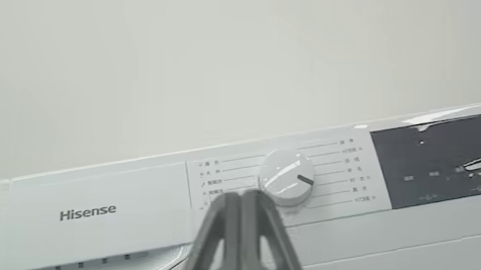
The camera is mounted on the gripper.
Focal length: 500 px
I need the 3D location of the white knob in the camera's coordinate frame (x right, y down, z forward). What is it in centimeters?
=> (2.4, 0.1, 48.7)
